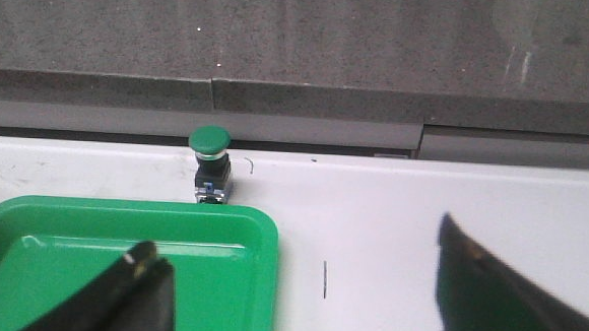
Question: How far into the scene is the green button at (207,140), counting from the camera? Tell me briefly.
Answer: The camera is separated from the green button at (207,140) by 0.463 m.

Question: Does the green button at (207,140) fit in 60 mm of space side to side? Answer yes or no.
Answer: Yes

